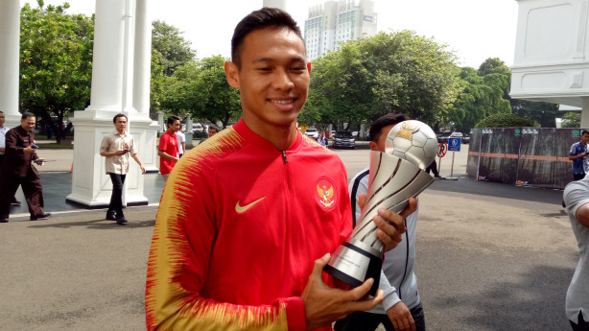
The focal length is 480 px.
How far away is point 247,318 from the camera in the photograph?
4.03 ft

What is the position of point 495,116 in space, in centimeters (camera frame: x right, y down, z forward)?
(914, -223, 2179)

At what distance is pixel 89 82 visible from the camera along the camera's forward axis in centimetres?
2640

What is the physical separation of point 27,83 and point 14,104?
1231 centimetres

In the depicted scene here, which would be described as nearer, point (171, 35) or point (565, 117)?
point (171, 35)

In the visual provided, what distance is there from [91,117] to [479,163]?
1528cm

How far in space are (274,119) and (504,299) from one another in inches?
192

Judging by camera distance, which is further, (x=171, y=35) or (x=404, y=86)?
(x=171, y=35)

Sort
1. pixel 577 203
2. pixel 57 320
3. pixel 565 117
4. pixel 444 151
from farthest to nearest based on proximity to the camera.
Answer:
1. pixel 565 117
2. pixel 444 151
3. pixel 57 320
4. pixel 577 203

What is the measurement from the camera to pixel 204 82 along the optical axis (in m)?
36.1

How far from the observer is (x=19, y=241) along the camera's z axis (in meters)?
6.86

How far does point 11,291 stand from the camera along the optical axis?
191 inches

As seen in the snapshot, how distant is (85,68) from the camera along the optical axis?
26.3 m

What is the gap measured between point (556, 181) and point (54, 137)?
35989 mm

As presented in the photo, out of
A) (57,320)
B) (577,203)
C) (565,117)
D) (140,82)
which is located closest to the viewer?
(577,203)

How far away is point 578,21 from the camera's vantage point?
21.3m

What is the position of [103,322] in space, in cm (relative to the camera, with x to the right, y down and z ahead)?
(-169, 139, 420)

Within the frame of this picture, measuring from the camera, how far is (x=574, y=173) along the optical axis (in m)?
12.7

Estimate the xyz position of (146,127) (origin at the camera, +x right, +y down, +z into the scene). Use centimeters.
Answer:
(-418, -108, 1340)

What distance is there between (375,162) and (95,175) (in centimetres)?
914

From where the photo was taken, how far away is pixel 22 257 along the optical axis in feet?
19.8

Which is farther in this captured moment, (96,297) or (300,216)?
(96,297)

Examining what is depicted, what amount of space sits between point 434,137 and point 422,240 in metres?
7.08
